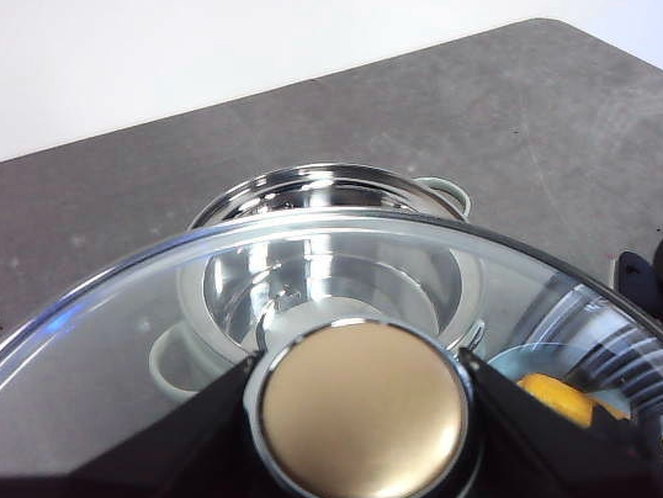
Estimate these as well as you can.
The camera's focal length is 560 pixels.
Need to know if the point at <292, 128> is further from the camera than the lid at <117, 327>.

Yes.

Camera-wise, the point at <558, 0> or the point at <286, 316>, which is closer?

point at <286, 316>

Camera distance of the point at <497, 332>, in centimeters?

18

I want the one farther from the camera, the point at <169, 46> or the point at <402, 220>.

point at <169, 46>

